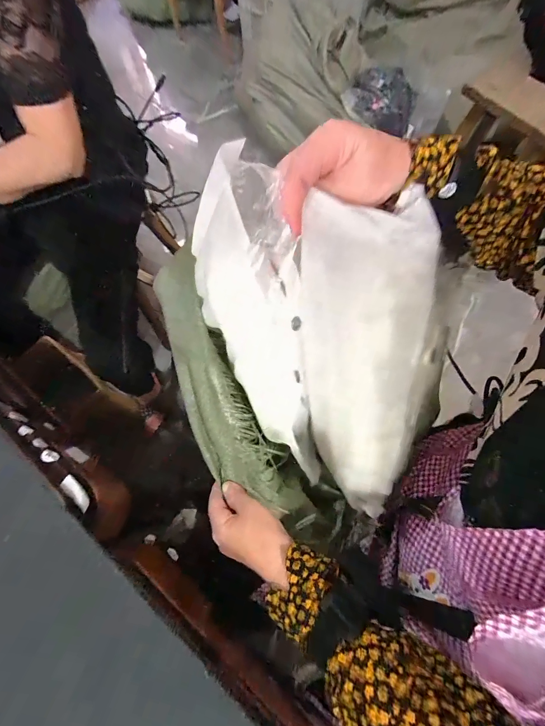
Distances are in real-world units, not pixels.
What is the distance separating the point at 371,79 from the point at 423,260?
1.433m

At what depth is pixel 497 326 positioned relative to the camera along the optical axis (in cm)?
106.8

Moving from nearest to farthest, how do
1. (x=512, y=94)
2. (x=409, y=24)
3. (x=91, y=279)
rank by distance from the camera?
(x=91, y=279) → (x=512, y=94) → (x=409, y=24)

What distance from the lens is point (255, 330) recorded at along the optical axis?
35.4 centimetres

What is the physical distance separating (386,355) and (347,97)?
4.858 ft

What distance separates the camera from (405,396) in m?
0.288

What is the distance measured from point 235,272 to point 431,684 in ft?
1.241

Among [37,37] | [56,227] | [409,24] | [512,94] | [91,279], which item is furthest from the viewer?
[409,24]

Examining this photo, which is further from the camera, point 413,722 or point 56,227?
point 56,227

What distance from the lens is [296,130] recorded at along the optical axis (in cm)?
140.0

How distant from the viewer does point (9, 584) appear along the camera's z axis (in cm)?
29.4

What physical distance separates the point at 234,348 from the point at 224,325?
28 mm

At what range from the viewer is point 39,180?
0.508 m

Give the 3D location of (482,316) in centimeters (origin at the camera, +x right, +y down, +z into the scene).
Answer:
(71.1, -15.7, 107.8)

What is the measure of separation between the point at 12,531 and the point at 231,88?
2173 millimetres

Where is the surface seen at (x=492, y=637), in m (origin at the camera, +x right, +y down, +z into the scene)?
(0.140, 0.175, 0.202)

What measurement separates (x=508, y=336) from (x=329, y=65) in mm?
1315

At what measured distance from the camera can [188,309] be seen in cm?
38.4

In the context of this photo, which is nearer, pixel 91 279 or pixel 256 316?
pixel 256 316

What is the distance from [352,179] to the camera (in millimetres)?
249

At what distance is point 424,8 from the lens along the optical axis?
1216 millimetres

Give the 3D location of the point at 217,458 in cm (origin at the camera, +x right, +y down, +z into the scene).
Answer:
(-6.8, 11.8, 39.2)
